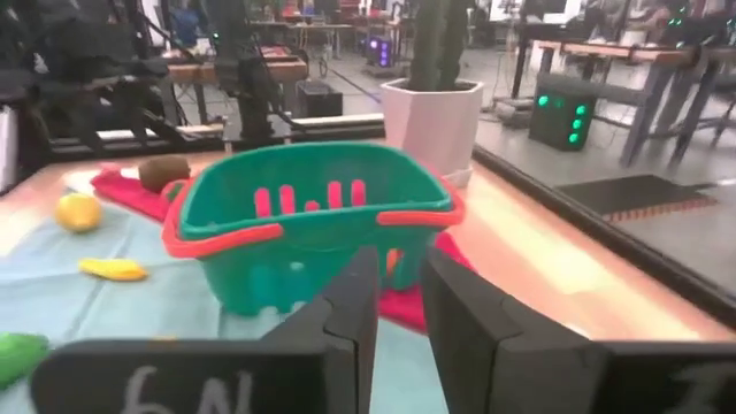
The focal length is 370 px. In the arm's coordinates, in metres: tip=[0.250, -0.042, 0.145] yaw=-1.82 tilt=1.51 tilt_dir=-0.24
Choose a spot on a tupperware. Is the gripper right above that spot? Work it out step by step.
Tupperware: pixel (311, 230)
Going straight down, the gripper lands: below the picture
Error right in the picture: about -0.053 m
Error up in the picture: about 0.141 m
Picture right, in the arm's axes = (cos(yaw), sin(yaw)) = (cos(-1.82), sin(-1.82)) = (-0.247, -0.969)
Picture up, in the arm's axes = (-sin(yaw), cos(yaw)) = (0.969, -0.247)
Move = error right * picture right + error up * picture up = -0.053 * (-0.247, -0.969) + 0.141 * (0.969, -0.247) = (0.150, 0.017) m
Target = tip + move = (0.250, -0.042) + (0.150, 0.017) = (0.400, -0.025) m
Length of the move = sqrt(0.150^2 + 0.017^2) = 0.151 m
Lined up (within 0.02 m)? 0.151 >= 0.02, so no
